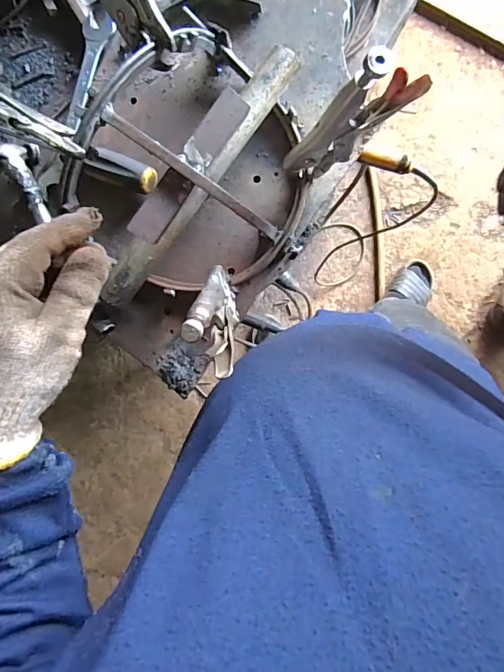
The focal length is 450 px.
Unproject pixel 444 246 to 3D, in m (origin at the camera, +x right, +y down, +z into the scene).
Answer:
(0.520, -0.252, 1.221)

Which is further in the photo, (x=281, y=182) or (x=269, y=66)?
(x=281, y=182)

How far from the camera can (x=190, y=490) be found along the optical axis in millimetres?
276

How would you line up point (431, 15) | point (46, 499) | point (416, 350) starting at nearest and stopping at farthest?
point (46, 499) → point (416, 350) → point (431, 15)

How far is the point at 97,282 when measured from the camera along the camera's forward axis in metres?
0.290

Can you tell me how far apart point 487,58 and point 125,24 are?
1.199m

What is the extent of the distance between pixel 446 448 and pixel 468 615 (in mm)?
77

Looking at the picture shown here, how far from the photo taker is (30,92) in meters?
0.484

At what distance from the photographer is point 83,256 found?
0.283 metres

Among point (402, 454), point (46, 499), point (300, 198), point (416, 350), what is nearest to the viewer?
point (402, 454)

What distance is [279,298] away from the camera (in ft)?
4.183

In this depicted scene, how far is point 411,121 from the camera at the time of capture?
1.209 meters

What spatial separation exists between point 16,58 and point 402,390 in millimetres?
554

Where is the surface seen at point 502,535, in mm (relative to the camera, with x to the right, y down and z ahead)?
(103, 80, 206)

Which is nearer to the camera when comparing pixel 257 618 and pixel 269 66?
pixel 257 618

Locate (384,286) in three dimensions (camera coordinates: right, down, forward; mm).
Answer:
(357, -143, 1234)

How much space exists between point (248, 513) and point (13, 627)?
0.171 metres

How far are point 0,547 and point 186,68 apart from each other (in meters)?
0.443

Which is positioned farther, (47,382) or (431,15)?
(431,15)

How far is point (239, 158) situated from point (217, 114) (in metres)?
0.094

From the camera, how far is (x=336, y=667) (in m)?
0.182

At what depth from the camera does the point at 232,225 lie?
449 millimetres

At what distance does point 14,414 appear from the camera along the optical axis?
27.2cm
